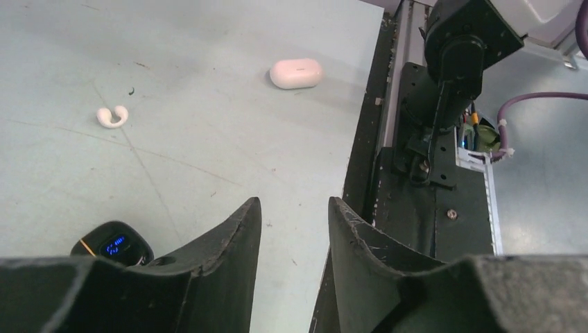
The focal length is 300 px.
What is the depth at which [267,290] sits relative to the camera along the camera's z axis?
23.5 centimetres

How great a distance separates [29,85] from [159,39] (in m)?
0.150

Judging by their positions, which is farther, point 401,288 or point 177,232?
point 177,232

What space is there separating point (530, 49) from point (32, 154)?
72.8 centimetres

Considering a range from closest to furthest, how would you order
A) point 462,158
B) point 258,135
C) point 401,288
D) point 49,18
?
1. point 401,288
2. point 258,135
3. point 462,158
4. point 49,18

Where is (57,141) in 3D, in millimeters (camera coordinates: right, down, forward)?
(-225, -24, 278)

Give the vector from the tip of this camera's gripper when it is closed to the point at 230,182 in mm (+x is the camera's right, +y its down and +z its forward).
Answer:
(-60, -4, 134)

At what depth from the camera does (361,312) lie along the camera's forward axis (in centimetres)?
7.1

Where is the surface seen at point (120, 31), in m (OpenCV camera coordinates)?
(-0.226, -0.175, 0.380)

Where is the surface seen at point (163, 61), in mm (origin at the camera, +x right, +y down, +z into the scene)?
(-162, -129, 361)

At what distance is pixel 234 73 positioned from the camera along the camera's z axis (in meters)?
0.369

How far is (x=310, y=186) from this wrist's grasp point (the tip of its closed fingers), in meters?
0.147

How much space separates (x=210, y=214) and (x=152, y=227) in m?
0.047

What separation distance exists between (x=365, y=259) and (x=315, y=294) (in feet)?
0.601

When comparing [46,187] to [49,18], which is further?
[49,18]

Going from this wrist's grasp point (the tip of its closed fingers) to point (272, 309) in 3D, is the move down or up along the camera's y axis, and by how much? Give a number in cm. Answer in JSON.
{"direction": "down", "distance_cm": 9.1}

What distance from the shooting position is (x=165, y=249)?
0.786 ft

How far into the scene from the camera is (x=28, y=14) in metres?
0.370

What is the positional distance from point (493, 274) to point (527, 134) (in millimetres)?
458

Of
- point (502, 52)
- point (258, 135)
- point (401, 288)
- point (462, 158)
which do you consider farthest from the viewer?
point (462, 158)

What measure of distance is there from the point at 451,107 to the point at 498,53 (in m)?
0.065

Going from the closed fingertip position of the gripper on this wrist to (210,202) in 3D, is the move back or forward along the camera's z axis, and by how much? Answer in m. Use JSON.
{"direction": "forward", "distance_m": 0.119}

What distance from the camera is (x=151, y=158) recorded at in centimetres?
28.4

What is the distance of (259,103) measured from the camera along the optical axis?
13.70 inches

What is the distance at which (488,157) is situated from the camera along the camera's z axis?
351 millimetres

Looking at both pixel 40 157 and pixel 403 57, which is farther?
pixel 403 57

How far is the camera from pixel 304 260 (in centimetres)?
25.3
